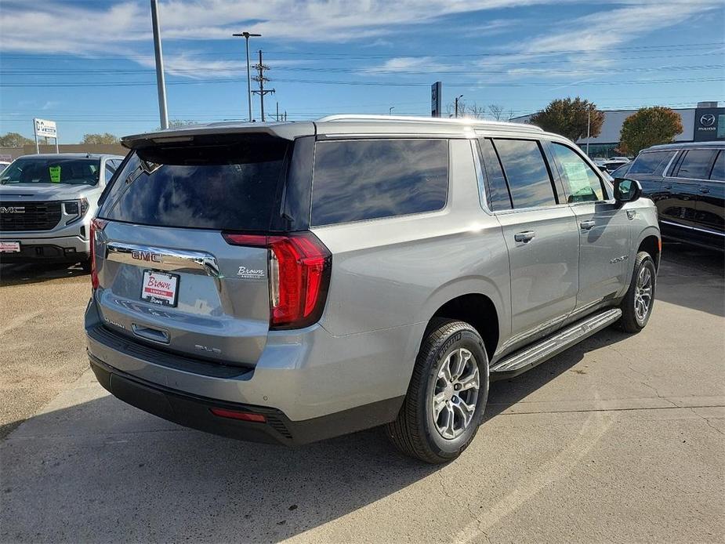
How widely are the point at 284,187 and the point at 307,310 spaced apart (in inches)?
21.5

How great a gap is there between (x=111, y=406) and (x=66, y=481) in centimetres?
95

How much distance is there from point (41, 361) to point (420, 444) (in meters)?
3.56

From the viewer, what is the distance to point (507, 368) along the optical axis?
11.3 feet

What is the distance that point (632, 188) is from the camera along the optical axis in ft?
15.3

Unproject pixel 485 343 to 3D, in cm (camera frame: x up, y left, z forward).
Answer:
(-46, -79, 351)

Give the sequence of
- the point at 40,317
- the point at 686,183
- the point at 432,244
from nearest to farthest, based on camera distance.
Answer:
1. the point at 432,244
2. the point at 40,317
3. the point at 686,183

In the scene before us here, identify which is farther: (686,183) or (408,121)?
(686,183)

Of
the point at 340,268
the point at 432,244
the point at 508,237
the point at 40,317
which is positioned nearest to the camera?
the point at 340,268

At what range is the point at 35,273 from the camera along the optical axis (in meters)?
8.39

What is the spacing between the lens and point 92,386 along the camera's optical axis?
421 centimetres

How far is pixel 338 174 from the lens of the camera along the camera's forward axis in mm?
2586

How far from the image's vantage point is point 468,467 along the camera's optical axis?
10.2ft

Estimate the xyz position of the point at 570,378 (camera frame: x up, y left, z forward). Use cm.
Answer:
(-85, -165, 433)

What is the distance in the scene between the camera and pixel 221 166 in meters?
2.62

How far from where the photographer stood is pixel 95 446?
11.0ft

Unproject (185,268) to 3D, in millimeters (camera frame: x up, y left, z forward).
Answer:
(16, 816, 2516)

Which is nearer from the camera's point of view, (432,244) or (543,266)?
(432,244)

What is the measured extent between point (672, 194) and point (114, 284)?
29.9 feet

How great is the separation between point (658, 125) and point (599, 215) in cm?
5503

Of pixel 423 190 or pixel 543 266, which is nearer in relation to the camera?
pixel 423 190

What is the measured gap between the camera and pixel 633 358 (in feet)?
15.6

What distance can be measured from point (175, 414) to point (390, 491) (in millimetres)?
1176
